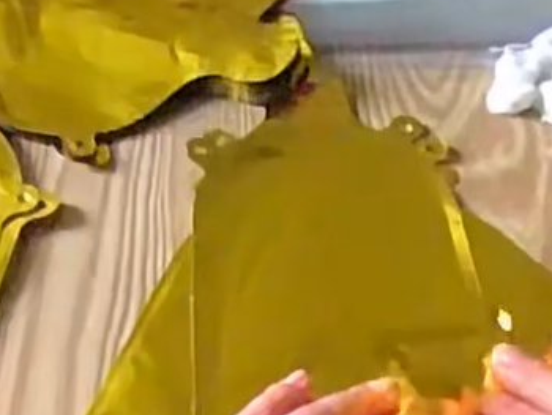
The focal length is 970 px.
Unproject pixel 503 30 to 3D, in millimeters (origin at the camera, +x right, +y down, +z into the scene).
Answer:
(121, -94, 537)

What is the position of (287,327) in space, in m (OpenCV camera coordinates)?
(0.005, 0.051, 0.411)

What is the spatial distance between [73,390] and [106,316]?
0.038 metres

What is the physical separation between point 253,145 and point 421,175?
8.1 centimetres

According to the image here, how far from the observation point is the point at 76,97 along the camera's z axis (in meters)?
0.488

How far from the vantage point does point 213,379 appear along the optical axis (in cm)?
39.0

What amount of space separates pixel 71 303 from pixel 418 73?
0.736ft

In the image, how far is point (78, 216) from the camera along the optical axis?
443mm

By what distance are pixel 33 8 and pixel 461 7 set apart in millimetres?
237

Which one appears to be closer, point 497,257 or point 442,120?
point 497,257

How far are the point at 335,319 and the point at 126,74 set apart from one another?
17.5 cm

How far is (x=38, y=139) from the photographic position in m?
0.471

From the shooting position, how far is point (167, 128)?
18.92 inches

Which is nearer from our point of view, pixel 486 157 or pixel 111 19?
pixel 486 157

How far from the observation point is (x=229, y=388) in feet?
1.272

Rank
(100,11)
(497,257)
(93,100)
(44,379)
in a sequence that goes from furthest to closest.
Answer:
(100,11), (93,100), (497,257), (44,379)

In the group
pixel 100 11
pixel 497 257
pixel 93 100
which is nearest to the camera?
pixel 497 257

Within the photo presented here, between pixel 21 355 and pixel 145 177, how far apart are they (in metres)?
0.111

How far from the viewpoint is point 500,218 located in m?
0.454

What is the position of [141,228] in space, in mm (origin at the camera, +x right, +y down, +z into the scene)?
(-62, 9, 442)

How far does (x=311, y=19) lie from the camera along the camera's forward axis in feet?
1.704

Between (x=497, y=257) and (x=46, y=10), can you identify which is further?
(x=46, y=10)

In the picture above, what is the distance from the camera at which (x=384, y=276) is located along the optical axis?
0.432m
